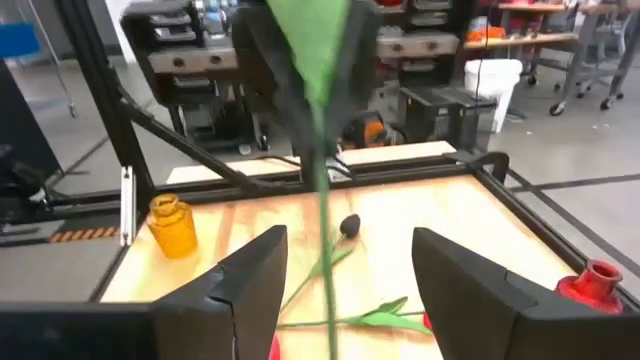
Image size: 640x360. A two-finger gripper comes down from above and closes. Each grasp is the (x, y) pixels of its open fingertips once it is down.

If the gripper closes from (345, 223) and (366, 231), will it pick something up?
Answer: Yes

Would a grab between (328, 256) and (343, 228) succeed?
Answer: No

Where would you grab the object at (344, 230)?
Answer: [[332, 239], [362, 219]]

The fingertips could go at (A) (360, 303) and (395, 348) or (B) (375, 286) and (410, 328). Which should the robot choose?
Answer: A

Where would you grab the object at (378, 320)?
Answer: [[371, 299], [405, 346]]

